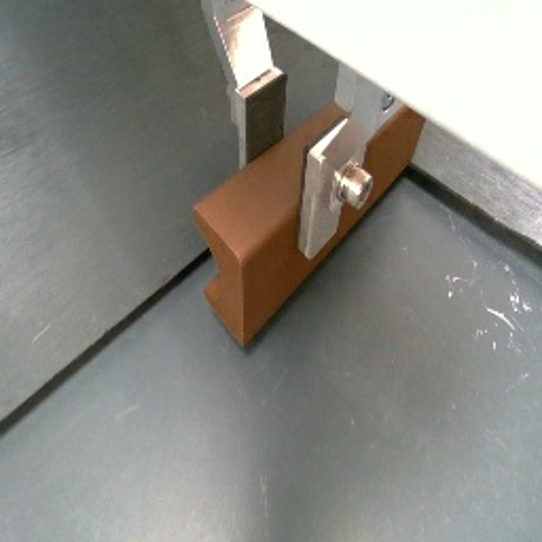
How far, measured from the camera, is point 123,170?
162mm

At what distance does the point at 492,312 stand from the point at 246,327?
13.1cm

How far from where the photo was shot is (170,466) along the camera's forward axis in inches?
5.38

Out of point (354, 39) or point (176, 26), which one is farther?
point (176, 26)

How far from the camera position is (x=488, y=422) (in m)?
0.146

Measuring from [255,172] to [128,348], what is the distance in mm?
90

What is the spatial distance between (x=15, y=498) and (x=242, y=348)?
0.102 meters

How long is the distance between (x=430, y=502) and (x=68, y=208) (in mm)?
181

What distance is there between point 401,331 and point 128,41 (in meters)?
0.175

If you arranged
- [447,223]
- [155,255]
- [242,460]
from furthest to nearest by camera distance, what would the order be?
1. [447,223]
2. [155,255]
3. [242,460]

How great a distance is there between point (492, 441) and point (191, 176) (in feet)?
0.561

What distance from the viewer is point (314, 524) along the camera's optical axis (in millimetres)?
127

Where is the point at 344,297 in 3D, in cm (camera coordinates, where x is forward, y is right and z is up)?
(17.9, 4.3, -1.0)

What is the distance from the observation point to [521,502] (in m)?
0.130

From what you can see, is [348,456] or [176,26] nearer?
[348,456]

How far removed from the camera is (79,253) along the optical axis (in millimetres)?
152

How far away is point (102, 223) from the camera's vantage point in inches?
6.19

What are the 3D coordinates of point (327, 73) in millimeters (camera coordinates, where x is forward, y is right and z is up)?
(231, 44, 105)

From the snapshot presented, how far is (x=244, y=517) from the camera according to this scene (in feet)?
0.419

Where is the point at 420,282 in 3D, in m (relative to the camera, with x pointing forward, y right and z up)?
(0.183, 0.086, -0.004)

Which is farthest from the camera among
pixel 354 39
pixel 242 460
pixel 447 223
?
pixel 447 223

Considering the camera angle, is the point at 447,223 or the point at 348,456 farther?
the point at 447,223

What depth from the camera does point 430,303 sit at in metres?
0.177
